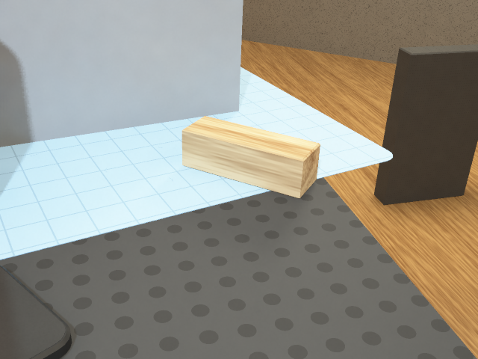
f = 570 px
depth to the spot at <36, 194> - 348 millimeters.
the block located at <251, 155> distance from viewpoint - 358 millimeters.
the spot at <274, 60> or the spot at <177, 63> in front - The spot at <177, 63>.
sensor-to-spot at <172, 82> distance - 443 millimeters.
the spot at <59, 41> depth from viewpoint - 391 millimeters.
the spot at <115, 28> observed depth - 404 millimeters.
